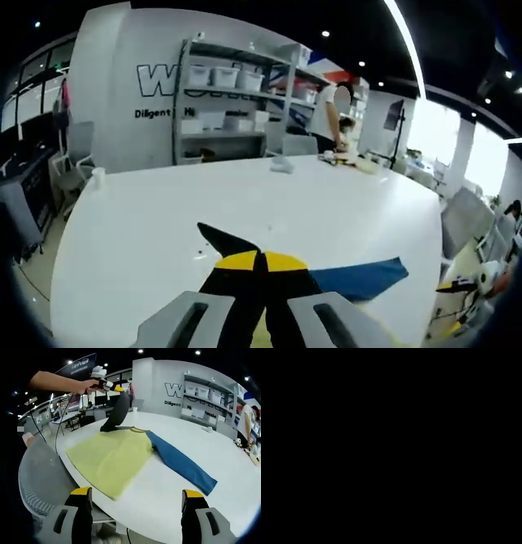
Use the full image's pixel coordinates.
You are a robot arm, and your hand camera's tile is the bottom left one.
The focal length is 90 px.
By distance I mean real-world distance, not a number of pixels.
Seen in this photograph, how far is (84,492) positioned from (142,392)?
293.6 centimetres

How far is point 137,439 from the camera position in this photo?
1.378 feet

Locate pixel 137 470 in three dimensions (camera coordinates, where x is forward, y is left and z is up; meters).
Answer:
(0.261, -0.005, -0.064)

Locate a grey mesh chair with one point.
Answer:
(36, 479)

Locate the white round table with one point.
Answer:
(228,454)

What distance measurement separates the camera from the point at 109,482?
0.722ft

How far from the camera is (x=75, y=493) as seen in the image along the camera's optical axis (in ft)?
0.24

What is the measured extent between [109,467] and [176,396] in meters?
2.79

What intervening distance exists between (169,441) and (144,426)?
9.61 inches

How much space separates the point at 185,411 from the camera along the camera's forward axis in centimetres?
169.7

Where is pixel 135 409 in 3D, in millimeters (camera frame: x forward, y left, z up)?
(1091, -7, 559)

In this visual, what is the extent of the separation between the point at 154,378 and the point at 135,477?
298.6 cm

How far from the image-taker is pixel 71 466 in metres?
0.26

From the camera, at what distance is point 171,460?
0.30 meters

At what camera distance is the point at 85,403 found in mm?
4721

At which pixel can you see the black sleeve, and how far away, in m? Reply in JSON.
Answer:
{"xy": [116, 409], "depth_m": 0.370}

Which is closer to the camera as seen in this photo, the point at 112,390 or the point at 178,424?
the point at 112,390

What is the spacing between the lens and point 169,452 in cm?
33.6

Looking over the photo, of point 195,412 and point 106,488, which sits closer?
point 106,488

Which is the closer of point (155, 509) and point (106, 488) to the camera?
point (155, 509)
